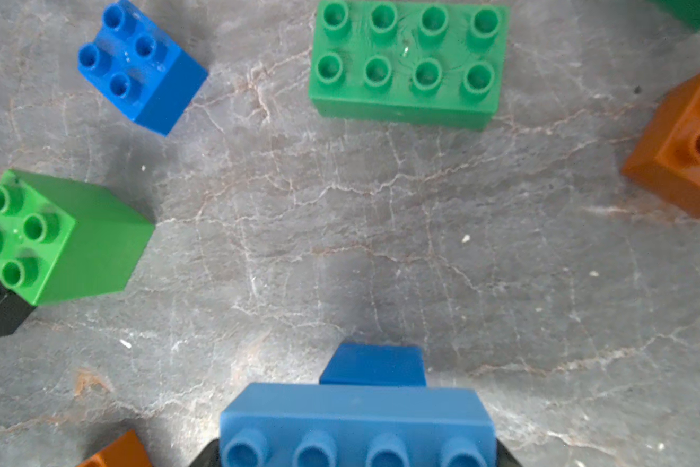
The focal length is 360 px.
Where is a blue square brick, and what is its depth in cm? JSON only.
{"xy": [142, 64], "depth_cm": 13.1}
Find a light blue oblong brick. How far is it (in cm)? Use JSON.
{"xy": [357, 432], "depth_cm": 8.1}
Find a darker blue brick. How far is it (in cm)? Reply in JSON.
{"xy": [373, 365], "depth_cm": 12.2}
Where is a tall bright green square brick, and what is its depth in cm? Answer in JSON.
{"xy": [58, 235], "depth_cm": 11.6}
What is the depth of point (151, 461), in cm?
15.6
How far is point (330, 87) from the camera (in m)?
0.120
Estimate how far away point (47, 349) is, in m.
0.162
